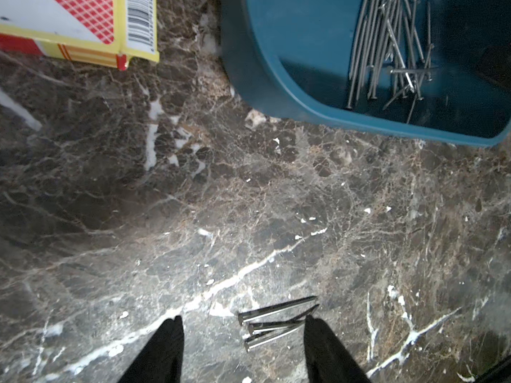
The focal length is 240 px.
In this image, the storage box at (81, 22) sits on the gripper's left.
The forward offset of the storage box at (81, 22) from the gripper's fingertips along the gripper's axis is 6.9 cm.
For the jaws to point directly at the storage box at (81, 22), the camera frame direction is up.
